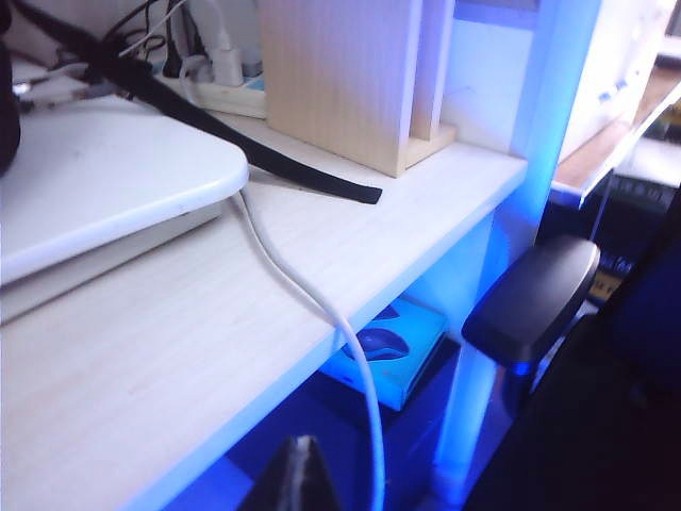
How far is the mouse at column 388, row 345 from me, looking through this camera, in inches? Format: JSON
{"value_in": 25.9}
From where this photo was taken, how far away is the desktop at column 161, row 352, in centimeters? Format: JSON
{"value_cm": 29.2}
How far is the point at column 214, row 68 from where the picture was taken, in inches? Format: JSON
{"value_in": 24.8}
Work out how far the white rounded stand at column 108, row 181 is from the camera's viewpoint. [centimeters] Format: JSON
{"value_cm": 35.1}
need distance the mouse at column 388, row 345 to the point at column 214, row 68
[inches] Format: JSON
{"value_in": 17.0}
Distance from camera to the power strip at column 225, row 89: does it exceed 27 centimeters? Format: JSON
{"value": true}
